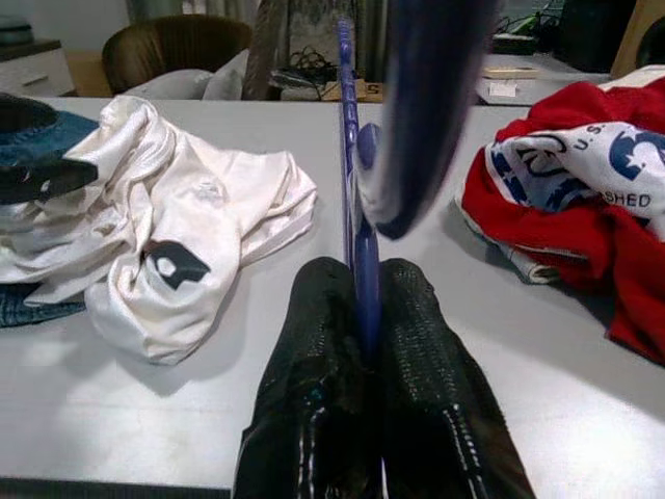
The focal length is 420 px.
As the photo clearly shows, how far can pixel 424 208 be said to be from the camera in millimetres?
67

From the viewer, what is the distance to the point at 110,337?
255 millimetres

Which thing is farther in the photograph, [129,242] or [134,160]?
[134,160]

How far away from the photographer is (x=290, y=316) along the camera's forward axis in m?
0.073

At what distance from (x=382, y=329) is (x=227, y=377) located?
196 mm

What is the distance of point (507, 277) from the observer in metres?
0.324

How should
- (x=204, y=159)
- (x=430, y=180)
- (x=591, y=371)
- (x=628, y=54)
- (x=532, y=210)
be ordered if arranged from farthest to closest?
(x=628, y=54) → (x=204, y=159) → (x=532, y=210) → (x=591, y=371) → (x=430, y=180)

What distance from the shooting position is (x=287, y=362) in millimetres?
63

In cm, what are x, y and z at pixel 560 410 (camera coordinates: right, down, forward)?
(12.5, 9.0, 22.8)

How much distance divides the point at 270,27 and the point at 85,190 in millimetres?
1270

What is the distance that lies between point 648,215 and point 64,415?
0.350 meters

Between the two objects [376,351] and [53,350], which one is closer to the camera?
[376,351]

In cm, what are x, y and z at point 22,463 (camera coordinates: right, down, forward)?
(-15.2, 10.6, 20.2)

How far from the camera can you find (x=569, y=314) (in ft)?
0.946

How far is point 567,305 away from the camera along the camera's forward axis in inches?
11.66

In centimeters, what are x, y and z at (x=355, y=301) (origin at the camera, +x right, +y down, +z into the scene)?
(0.4, 1.0, 7.6)

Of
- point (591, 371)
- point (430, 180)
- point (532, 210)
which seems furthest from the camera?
point (532, 210)

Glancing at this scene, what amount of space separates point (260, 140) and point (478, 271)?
369 mm

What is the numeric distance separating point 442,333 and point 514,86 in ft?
3.015

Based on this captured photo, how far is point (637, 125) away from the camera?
0.339 m

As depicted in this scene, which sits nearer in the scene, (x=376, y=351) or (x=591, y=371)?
(x=376, y=351)

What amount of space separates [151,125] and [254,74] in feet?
3.692

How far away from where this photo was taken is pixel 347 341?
0.066 meters
